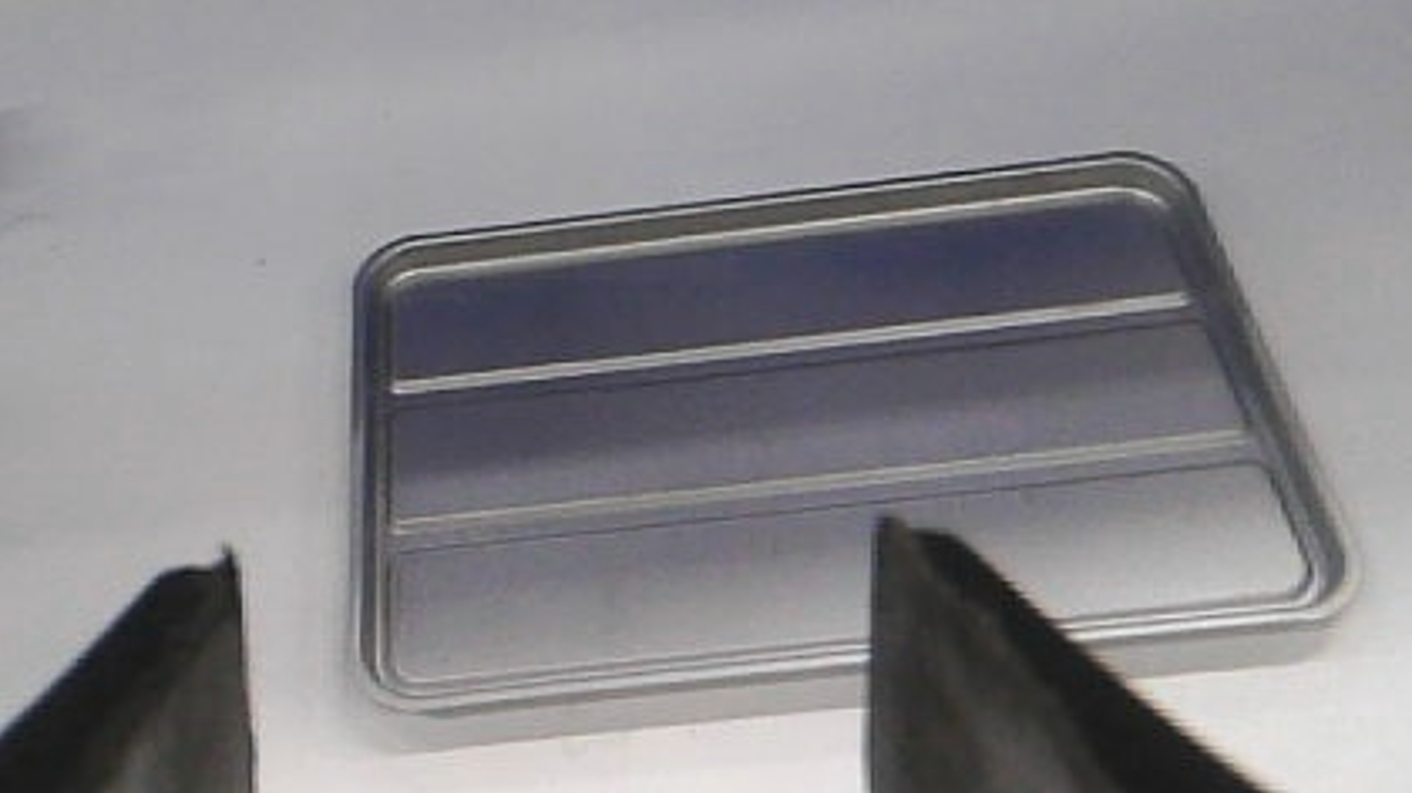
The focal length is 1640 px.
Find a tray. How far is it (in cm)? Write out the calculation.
Location: (643, 428)
Endpoints: (358, 464), (1281, 397)
Size in the image = sqrt((1281 - 358)^2 + (464 - 397)^2) = 925 px
Physical size: about 23.4 cm
Depth = focal length * physical size / size in the image = 1640 * 23.4 / 925 = 41.5 cm
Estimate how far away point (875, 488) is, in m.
0.413
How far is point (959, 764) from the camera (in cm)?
9.5
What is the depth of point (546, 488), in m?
0.425
